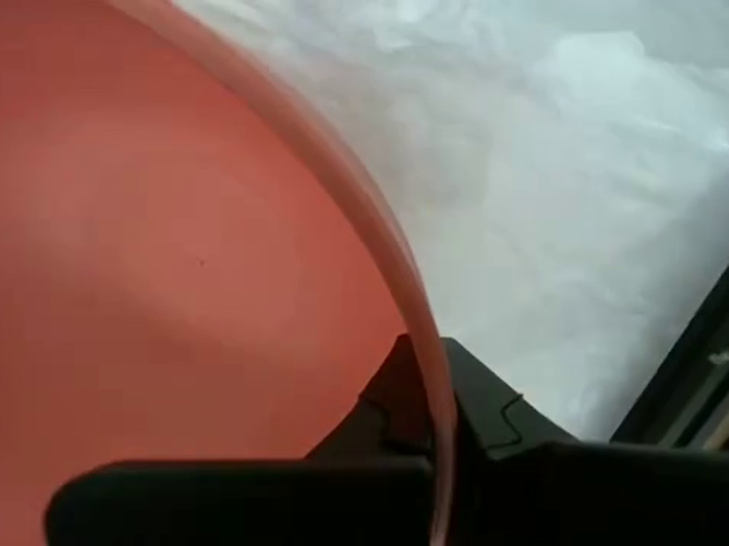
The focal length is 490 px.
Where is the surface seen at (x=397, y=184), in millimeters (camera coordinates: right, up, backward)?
(10, 26, -148)

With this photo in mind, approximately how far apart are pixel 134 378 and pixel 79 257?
0.04 metres

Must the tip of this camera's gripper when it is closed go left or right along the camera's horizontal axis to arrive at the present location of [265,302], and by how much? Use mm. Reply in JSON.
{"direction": "left", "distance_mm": 41}

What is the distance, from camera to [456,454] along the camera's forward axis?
0.244 ft

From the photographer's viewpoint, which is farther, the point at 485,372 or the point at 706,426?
the point at 706,426

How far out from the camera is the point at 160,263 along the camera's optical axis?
0.15 m

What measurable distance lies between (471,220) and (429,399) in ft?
0.28

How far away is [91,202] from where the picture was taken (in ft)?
0.46

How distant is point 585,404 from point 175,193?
156 mm

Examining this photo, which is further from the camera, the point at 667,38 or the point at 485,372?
the point at 667,38

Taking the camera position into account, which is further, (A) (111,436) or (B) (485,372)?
(A) (111,436)

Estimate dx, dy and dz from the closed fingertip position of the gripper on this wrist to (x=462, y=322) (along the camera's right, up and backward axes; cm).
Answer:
(2.1, 0.2, -5.6)

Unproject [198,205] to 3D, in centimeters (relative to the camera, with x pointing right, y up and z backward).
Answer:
(-4.7, 1.9, -14.2)

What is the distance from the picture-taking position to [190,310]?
15.2 cm

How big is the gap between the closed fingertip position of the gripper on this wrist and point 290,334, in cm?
4.9

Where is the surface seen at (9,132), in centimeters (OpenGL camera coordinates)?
(-9.0, 3.6, -12.5)

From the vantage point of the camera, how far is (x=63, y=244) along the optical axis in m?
0.14

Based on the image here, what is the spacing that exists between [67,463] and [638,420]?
0.19m

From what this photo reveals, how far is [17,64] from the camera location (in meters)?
0.12

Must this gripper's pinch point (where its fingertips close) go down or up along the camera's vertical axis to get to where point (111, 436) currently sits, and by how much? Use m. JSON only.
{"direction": "down", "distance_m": 0.030}

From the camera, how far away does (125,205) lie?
141 millimetres

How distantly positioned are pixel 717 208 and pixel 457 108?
90 mm

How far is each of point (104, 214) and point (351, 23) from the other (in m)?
0.09

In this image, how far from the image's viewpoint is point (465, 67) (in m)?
0.14

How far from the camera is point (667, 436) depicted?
180 mm
